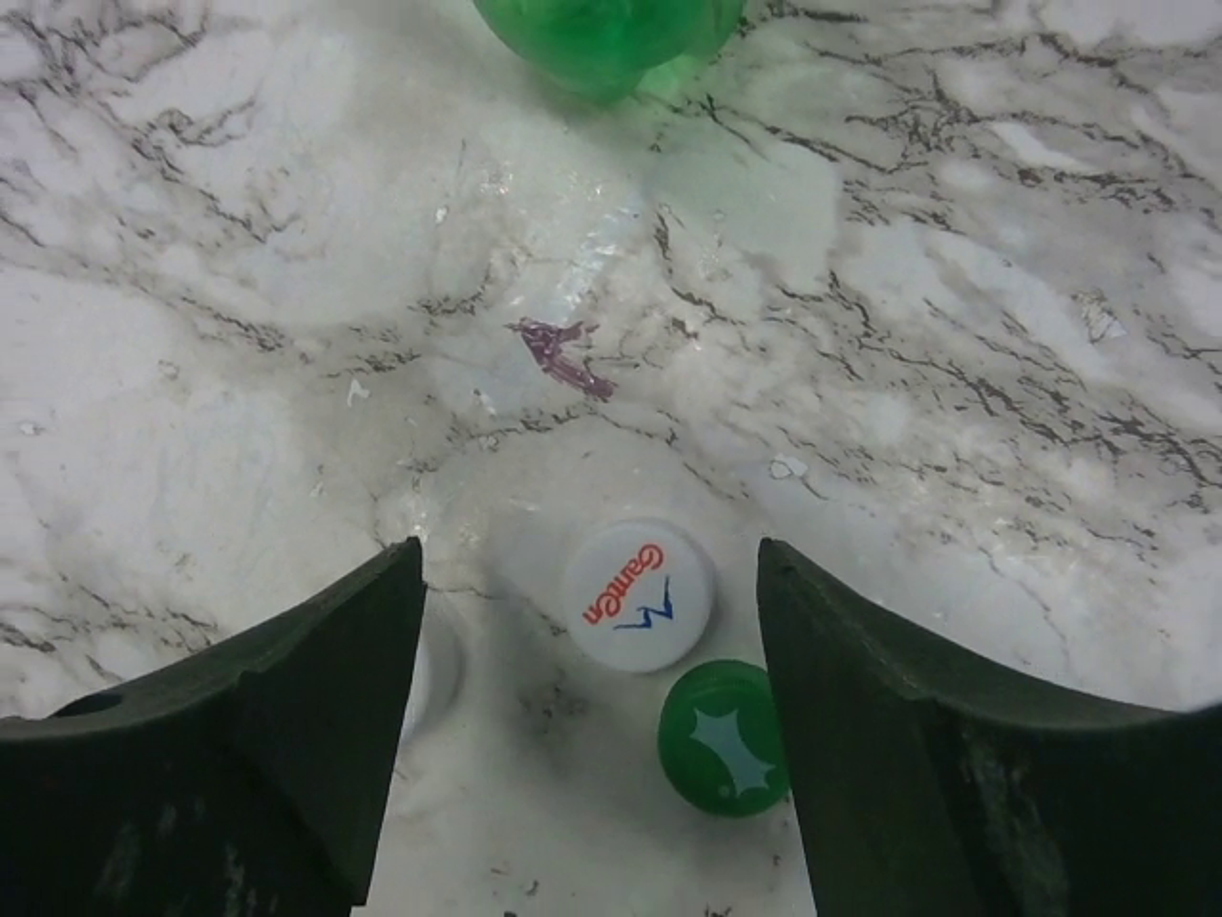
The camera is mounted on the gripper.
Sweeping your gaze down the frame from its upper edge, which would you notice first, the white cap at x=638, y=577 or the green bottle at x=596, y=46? The green bottle.
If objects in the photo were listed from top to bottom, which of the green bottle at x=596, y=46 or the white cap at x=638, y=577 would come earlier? The green bottle.
